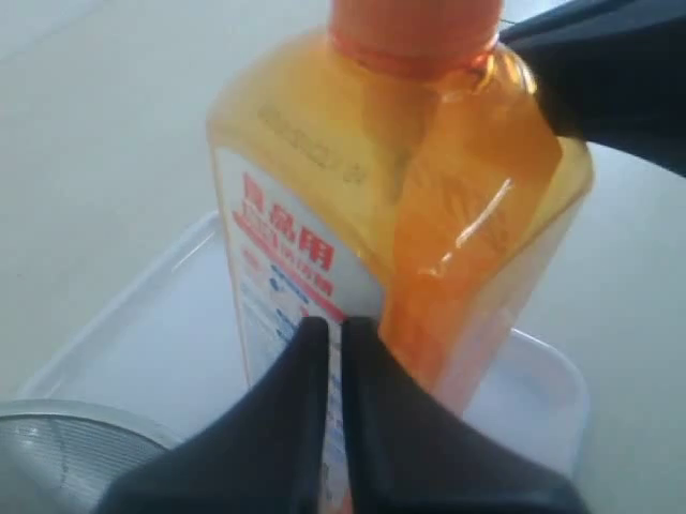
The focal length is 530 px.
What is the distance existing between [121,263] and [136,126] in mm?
147

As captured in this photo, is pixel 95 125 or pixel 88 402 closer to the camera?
pixel 88 402

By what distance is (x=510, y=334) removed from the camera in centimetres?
31.2

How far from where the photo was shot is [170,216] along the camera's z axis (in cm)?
37.5

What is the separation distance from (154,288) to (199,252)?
3.8 centimetres

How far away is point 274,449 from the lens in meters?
0.071

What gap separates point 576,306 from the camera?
0.324m

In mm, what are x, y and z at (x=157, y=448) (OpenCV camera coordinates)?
(-69, 80, 199)

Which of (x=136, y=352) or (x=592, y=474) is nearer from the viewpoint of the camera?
(x=592, y=474)

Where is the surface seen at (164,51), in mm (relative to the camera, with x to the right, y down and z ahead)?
(-173, -177, 520)

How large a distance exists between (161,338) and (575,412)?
0.767ft

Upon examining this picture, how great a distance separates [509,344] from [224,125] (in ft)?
0.870

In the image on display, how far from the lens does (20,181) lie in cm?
39.8

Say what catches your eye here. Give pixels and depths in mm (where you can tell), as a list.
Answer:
- tray (129, 343): 311 mm
- bottle (428, 181)

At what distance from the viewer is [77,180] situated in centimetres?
39.9

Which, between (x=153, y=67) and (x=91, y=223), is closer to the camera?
(x=91, y=223)

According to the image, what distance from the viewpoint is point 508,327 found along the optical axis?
312 millimetres

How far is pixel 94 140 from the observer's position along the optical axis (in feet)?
1.412
